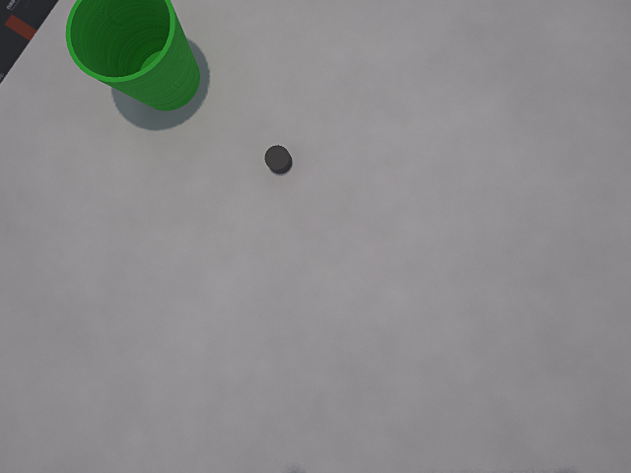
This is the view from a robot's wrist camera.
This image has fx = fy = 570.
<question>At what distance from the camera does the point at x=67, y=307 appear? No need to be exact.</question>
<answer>397 millimeters</answer>
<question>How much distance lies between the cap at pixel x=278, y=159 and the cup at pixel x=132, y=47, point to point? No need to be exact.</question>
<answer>130 millimeters</answer>
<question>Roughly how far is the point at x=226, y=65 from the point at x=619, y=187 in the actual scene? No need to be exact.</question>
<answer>278 millimeters</answer>
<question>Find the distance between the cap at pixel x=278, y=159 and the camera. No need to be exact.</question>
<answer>380 millimeters</answer>
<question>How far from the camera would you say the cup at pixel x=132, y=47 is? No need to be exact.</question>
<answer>394 millimeters</answer>
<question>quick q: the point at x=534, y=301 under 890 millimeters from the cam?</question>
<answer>yes</answer>
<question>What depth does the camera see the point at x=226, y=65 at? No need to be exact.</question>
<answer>407 millimeters</answer>
